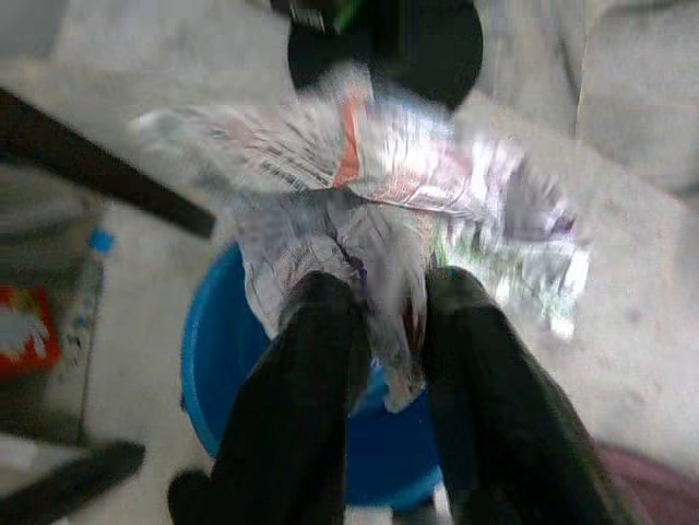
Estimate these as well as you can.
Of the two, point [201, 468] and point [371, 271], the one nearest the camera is point [371, 271].
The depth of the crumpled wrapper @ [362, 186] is ten centimetres.
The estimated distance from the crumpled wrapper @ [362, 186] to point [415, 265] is two centimetres.
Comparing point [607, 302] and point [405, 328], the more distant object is point [607, 302].
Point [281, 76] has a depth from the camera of sixty-three centimetres.
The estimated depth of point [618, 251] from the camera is fifty-nine centimetres.
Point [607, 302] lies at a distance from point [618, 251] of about seven centimetres.
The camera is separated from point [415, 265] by nine centimetres.
